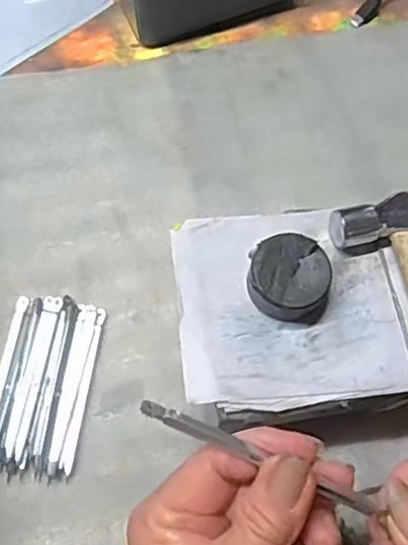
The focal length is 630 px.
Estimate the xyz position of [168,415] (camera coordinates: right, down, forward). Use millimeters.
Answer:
(-13, 52, 231)

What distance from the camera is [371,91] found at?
434 mm

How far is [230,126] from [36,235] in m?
0.146

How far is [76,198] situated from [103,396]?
126 mm

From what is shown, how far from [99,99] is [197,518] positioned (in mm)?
286

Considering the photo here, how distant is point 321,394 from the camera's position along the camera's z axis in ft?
0.978

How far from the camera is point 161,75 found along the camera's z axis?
0.431 m

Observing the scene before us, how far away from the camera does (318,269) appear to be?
30.1 centimetres

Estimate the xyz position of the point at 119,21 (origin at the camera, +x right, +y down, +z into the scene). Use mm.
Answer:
(-61, -181, 448)

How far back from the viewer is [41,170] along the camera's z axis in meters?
0.402

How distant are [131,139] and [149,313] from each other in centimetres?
12.0

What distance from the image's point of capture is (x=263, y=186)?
40.2cm

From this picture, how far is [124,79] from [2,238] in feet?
0.452

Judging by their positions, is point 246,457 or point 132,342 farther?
point 132,342

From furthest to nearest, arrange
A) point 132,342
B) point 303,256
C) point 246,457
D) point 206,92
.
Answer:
point 206,92, point 132,342, point 303,256, point 246,457

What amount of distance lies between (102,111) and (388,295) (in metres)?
0.223

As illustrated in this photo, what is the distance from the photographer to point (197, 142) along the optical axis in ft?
1.358

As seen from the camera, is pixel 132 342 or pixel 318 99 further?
pixel 318 99

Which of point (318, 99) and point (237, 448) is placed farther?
point (318, 99)

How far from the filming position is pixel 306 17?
45.7 centimetres

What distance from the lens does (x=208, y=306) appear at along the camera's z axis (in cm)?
30.8

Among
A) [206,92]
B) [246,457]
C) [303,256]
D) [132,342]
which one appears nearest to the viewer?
[246,457]

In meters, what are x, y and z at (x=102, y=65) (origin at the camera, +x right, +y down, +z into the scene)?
(-0.070, -0.144, 0.432)
